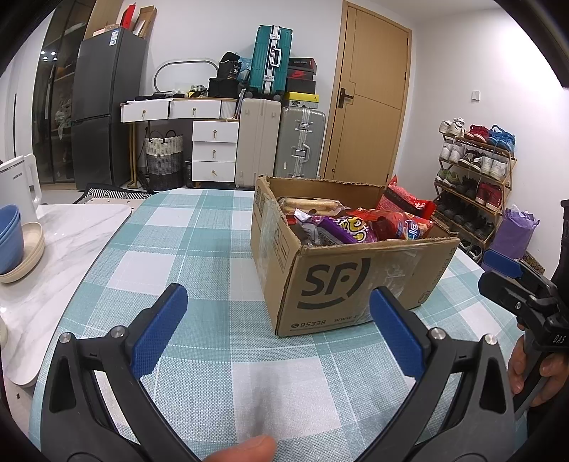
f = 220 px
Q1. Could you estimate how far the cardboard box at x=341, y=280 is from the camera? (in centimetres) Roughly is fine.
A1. approximately 18 cm

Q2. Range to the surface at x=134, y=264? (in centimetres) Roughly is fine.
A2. approximately 28 cm

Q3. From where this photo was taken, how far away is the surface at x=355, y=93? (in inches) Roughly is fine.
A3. approximately 98 in

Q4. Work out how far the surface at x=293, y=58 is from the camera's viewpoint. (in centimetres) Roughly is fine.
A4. approximately 168 cm

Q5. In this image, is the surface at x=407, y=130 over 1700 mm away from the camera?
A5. yes

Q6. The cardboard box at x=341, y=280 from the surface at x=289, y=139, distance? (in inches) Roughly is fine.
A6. approximately 69 in

